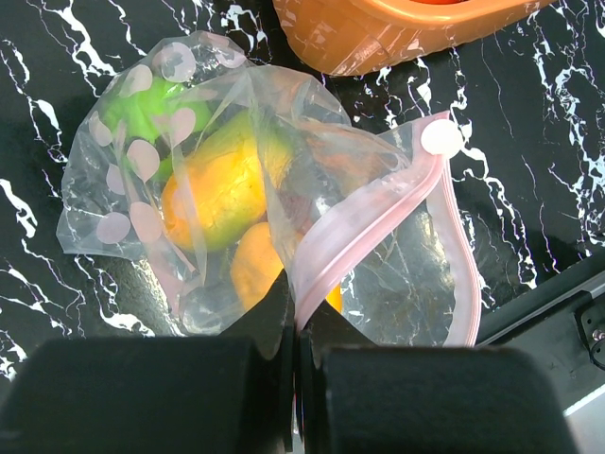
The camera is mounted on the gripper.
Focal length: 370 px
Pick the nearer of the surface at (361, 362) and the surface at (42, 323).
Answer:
surface at (361, 362)
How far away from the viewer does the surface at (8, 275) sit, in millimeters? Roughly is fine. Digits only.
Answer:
308
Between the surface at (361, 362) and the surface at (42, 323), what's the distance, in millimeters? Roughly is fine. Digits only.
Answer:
370
